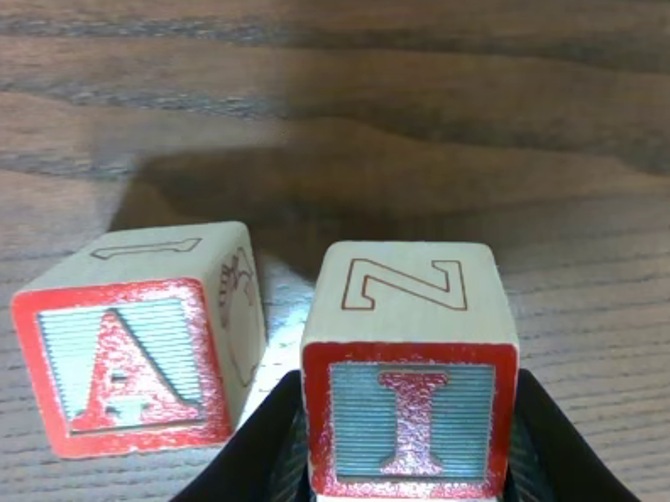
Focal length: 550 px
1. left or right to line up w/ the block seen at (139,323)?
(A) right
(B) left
B
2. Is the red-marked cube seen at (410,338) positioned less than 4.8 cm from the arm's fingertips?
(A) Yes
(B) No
A
